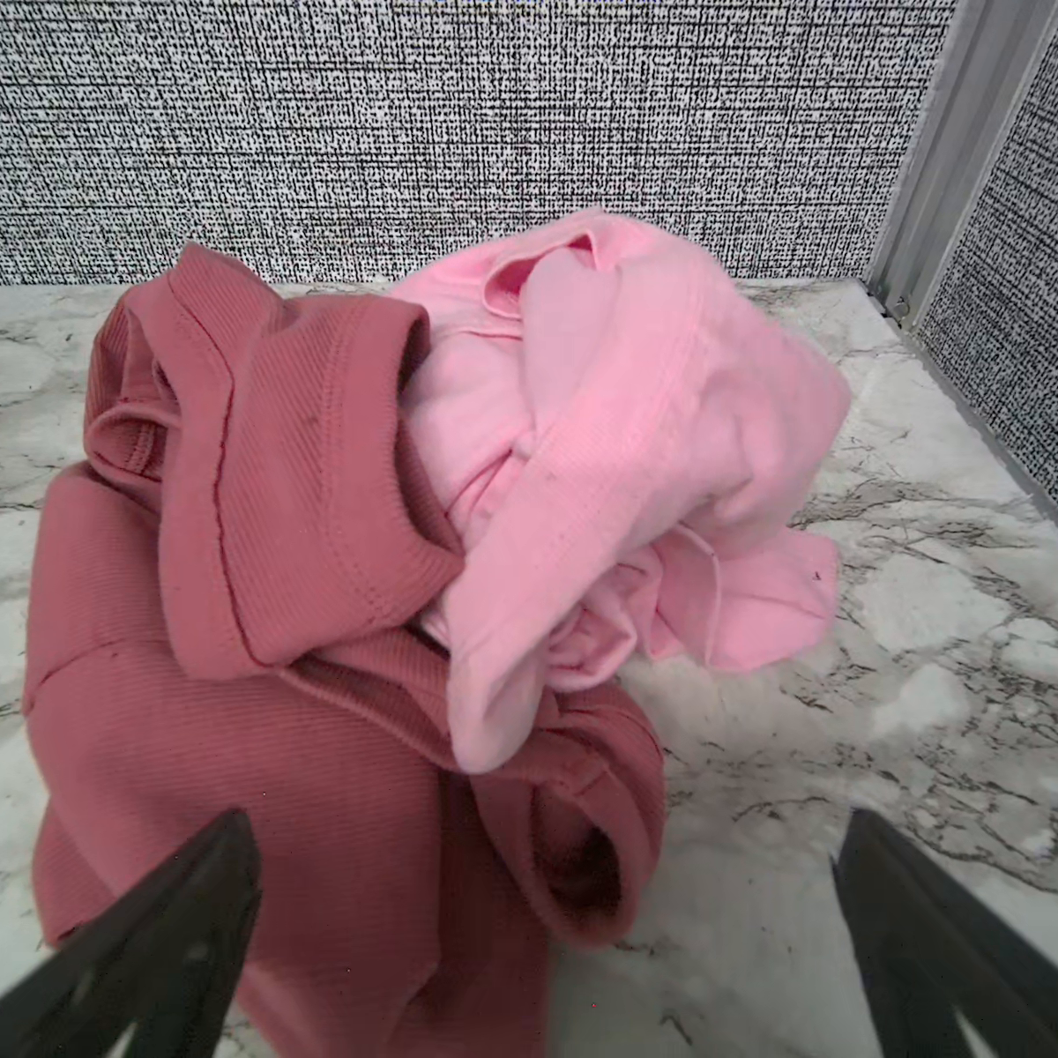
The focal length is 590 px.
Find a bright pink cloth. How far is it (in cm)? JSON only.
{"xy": [626, 420], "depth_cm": 11.6}
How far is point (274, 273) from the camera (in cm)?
44.0
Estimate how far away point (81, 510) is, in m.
0.174
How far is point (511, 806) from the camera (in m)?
0.150
